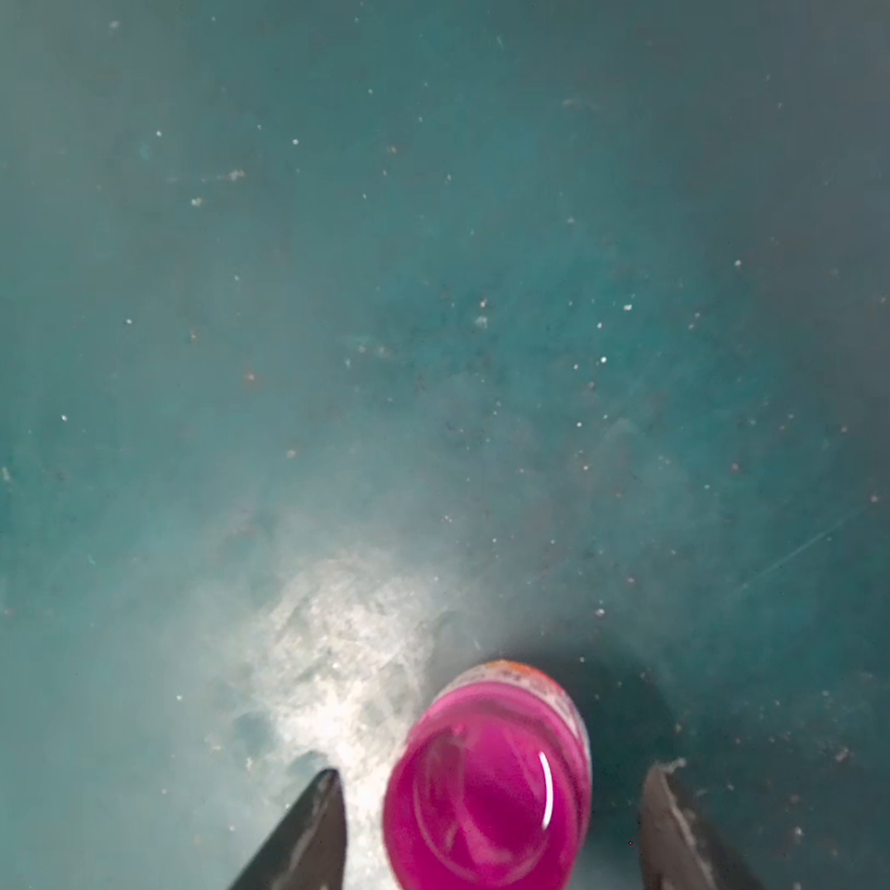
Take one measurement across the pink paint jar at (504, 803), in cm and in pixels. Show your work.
Actual span ≈ 3.0 cm
Edges: (397, 763), (585, 834)
Span in the image = √((585 − 397)² + (834 − 763)²) = 201 px
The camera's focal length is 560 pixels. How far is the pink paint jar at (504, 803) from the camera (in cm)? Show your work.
Distance = focal length × actual span / span in the image = 560 × 3.0 / 201 = 8.4 cm
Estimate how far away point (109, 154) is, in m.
0.148
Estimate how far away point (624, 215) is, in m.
0.125
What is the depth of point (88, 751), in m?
0.130
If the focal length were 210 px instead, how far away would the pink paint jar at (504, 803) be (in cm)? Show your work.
Distance = focal length × actual span / span in the image = 210 × 3.0 / 201 = 3.1 cm
